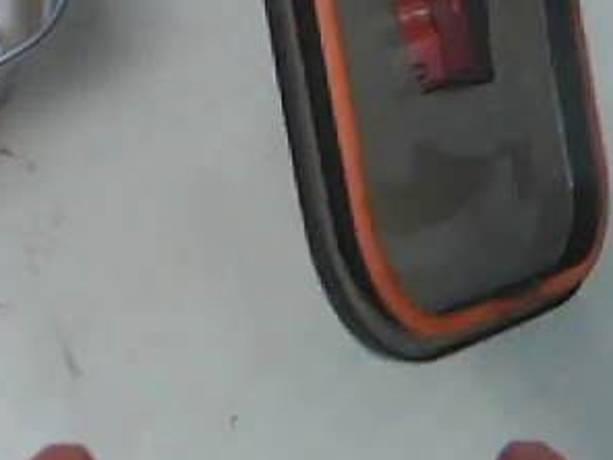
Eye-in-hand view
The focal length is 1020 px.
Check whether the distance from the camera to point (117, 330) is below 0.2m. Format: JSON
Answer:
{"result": false}
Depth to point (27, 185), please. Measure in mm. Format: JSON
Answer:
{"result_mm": 367}
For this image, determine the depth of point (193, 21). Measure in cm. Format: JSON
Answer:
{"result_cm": 42.6}
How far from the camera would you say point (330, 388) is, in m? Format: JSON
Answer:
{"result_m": 0.382}
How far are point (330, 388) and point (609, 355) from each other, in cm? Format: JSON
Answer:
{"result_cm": 13.6}
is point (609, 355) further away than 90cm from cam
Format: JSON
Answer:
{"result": false}
